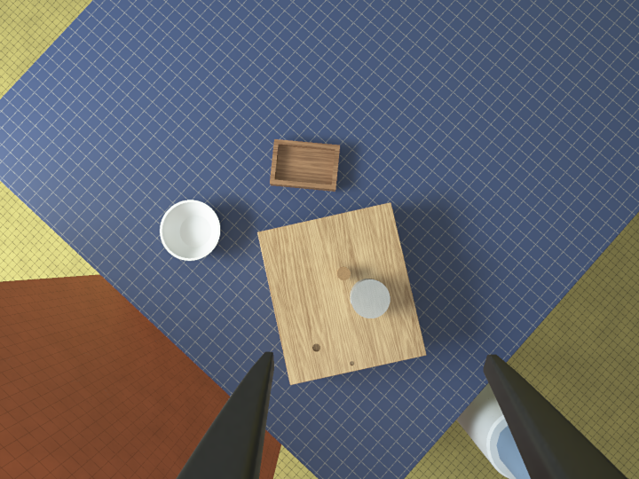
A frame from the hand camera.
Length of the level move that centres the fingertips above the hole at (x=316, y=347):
8.3cm
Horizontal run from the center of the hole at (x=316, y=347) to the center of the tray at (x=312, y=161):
23.9cm
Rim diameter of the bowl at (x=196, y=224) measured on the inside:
7.5cm
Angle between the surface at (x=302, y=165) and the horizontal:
0 degrees
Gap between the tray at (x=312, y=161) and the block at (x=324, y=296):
3.6cm
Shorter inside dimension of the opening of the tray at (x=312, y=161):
4.9cm
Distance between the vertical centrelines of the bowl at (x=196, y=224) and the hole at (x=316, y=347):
22.4cm
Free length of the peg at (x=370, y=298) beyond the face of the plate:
2.4cm
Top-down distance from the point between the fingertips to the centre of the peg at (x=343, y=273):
1.6cm
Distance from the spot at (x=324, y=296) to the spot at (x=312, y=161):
18.6cm
